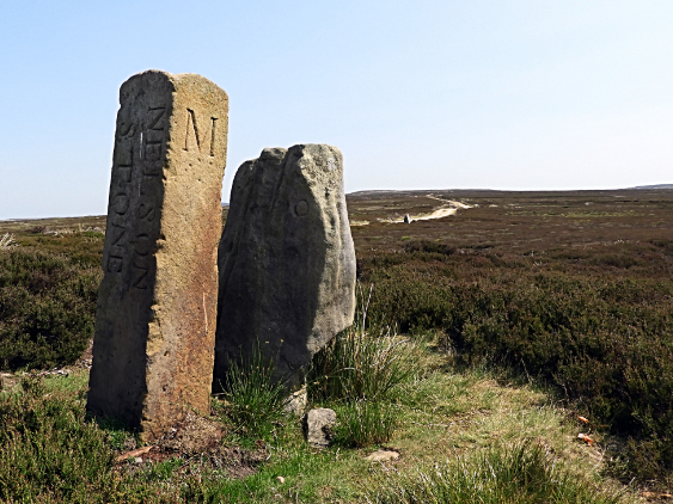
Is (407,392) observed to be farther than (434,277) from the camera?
No

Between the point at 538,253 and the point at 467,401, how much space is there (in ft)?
51.3

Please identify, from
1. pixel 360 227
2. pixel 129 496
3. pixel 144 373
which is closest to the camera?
pixel 129 496

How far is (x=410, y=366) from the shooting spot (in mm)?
6681

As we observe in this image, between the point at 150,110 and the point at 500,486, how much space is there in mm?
3590

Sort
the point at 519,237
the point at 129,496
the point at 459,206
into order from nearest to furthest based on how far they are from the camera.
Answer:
the point at 129,496, the point at 519,237, the point at 459,206

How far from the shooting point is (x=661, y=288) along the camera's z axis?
10635 millimetres

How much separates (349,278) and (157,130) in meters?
2.33

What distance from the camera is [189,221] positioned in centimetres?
461

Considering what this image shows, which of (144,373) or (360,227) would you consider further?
(360,227)

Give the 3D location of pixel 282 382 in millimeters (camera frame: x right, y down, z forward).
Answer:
(-506, 1226, 5592)

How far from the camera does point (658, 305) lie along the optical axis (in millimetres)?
9091

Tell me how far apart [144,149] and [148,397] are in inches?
74.8

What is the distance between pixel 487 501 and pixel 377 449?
1761mm

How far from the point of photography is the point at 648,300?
979 cm

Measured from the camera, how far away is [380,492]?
394 centimetres

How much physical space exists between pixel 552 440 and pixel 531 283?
5804 mm

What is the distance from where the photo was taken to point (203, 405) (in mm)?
4996

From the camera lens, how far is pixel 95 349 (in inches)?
192

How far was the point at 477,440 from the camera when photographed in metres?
5.34

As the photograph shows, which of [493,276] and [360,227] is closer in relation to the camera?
[493,276]

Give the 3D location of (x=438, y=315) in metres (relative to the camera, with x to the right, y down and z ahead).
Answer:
(1.55, 0.98, 9.32)

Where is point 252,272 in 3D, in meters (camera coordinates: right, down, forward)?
(-0.80, 0.20, 5.67)
